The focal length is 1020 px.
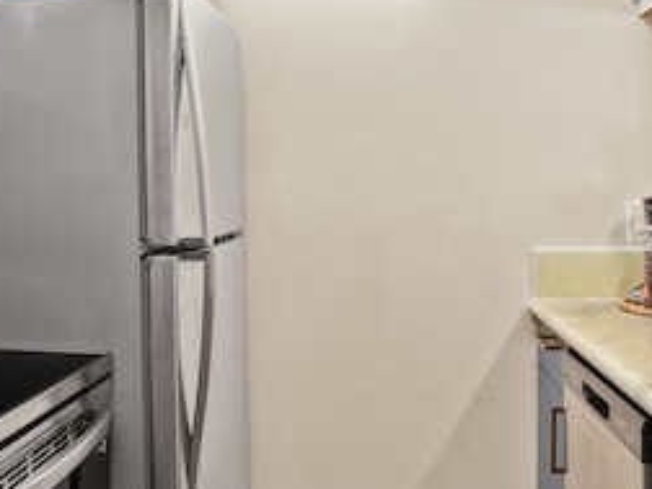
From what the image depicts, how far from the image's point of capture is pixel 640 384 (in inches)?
65.0

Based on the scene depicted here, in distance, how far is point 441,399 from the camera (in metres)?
2.96

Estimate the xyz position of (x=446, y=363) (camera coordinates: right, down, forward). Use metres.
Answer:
(0.35, 0.34, 2.95)

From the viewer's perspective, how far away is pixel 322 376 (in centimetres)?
298

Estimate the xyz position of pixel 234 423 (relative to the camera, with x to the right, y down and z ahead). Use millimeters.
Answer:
(-230, 450, 2607)

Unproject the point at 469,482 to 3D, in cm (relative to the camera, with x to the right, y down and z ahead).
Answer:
(42, 69, 297)

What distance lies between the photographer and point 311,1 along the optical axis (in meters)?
2.92

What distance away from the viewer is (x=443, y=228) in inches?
116

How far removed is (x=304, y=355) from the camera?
9.77 ft

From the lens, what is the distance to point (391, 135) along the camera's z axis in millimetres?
2932

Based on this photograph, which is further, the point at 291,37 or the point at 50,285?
the point at 291,37

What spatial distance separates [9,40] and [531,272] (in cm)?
159

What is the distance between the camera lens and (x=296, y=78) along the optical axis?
2939 millimetres

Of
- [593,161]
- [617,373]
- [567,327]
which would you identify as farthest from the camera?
[593,161]

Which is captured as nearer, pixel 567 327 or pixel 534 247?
pixel 567 327

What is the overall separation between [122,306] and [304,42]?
122cm

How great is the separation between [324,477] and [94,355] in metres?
1.20

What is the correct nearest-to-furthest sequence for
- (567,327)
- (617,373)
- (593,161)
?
(617,373)
(567,327)
(593,161)

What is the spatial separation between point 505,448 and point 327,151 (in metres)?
1.01

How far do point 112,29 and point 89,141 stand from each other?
0.22 meters

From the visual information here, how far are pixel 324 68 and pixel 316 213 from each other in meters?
0.42

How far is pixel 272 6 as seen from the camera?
9.63 feet
